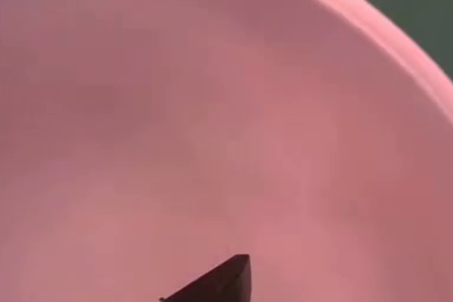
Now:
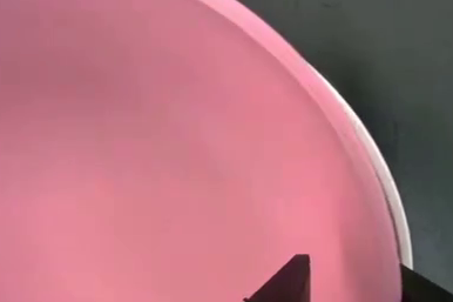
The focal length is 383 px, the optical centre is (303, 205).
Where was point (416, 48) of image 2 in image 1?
out of view
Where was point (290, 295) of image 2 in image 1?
on the gripper
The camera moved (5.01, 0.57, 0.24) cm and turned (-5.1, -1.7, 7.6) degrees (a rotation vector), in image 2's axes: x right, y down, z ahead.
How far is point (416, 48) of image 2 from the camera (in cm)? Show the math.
In image 1: out of view, so can't triangulate
Estimated depth ≈ 17.9 cm
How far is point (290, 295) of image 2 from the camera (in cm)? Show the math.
In image 1: it moves with the camera, so can't triangulate
Estimated depth ≈ 7.7 cm
